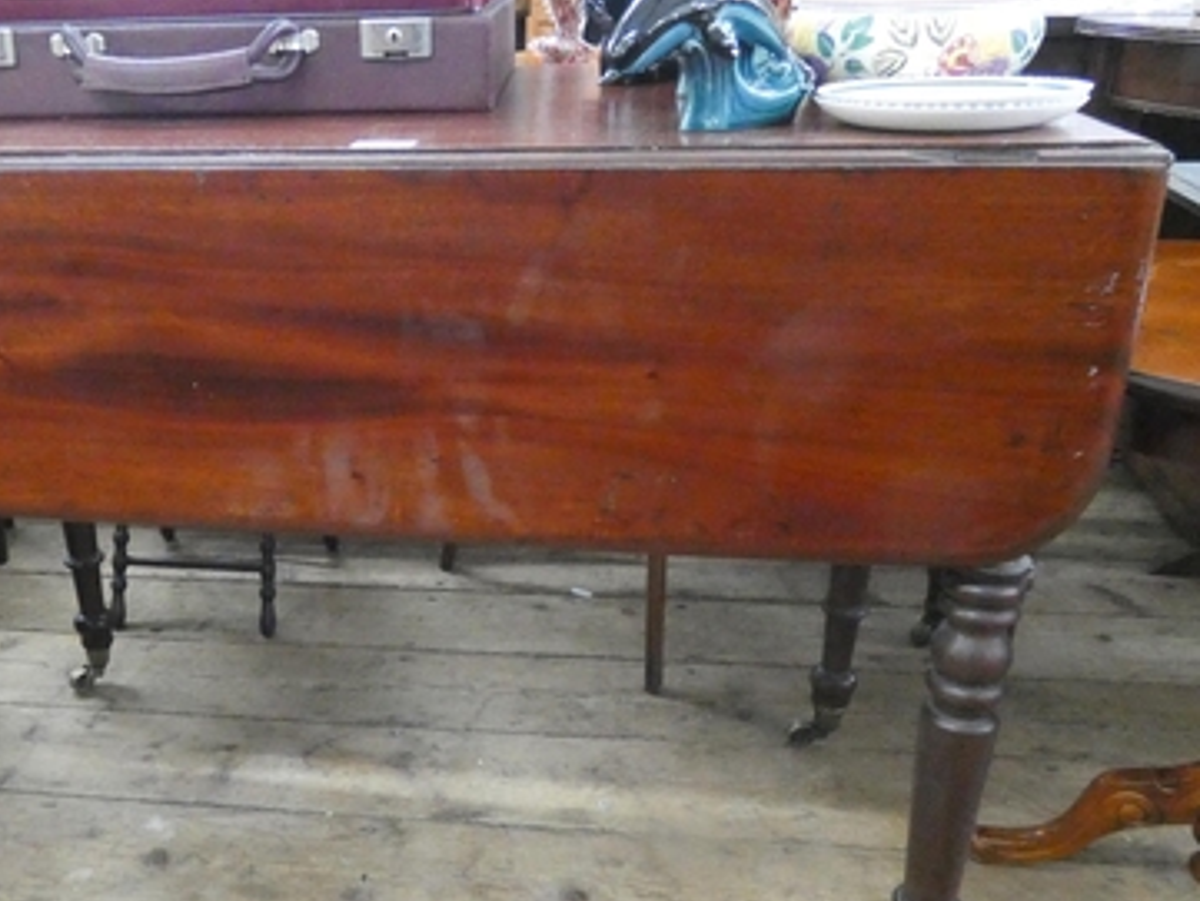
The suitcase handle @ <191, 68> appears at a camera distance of 1.3 metres.
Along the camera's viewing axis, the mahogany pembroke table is 1.3 metres out.
